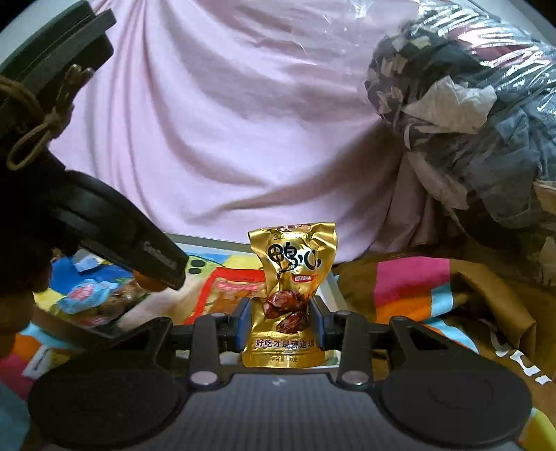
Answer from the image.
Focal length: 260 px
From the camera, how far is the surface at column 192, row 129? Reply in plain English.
In camera coordinates, the surface at column 192, row 129 has a depth of 42.3 centimetres.
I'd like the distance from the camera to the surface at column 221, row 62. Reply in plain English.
The surface at column 221, row 62 lies at roughly 41.2 centimetres from the camera.
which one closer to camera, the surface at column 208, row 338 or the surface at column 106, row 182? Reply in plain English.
In this photo, of the surface at column 208, row 338 and the surface at column 106, row 182, the one closer to the camera is the surface at column 208, row 338.
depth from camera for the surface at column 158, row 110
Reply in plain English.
Measured from the camera, the surface at column 158, row 110 is 42.6 centimetres away.
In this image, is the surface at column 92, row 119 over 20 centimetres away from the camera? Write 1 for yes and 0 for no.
1
